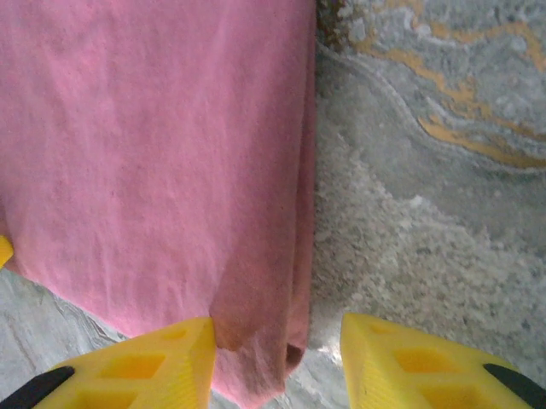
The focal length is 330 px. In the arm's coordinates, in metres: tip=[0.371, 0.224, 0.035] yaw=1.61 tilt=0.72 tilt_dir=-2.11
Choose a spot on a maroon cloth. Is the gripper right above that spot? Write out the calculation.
Maroon cloth: pixel (158, 117)
Spot straight below the gripper: (285, 325)
Gap right in the picture ≈ -0.057 m
Gap up in the picture ≈ 0.067 m
Picture right, in the arm's axes = (cos(yaw), sin(yaw)) = (cos(1.61), sin(1.61)) = (-0.039, 0.999)
Picture up, in the arm's axes = (-sin(yaw), cos(yaw)) = (-0.999, -0.039)
Move = gap right × picture right + gap up × picture up = -0.057 × (-0.039, 0.999) + 0.067 × (-0.999, -0.039) = (-0.065, -0.060) m
Goal = tip + move = (0.371, 0.224) + (-0.065, -0.060) = (0.306, 0.164) m
Length of the move = √((-0.065)² + (-0.060)²) = 0.088 m
Lined up (within 0.02 m)? 0.088 ≥ 0.02, so no
